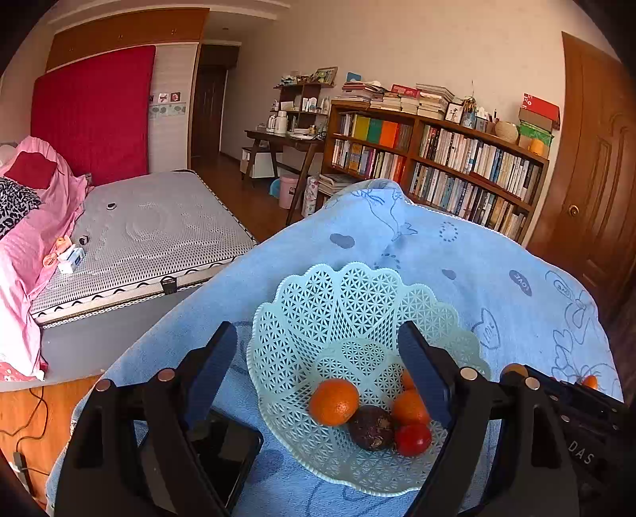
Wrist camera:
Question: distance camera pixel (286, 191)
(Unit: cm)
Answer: Roughly 241.2 cm from the viewpoint.

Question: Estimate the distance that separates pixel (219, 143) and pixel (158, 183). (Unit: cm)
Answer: They're about 376.0 cm apart.

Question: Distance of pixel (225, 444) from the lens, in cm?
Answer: It's roughly 12.6 cm from the lens.

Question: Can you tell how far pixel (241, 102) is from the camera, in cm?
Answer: Depth: 360.6 cm.

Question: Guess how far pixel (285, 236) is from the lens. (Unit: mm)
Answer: Roughly 311 mm from the viewpoint.

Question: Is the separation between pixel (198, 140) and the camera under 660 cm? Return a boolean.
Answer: true

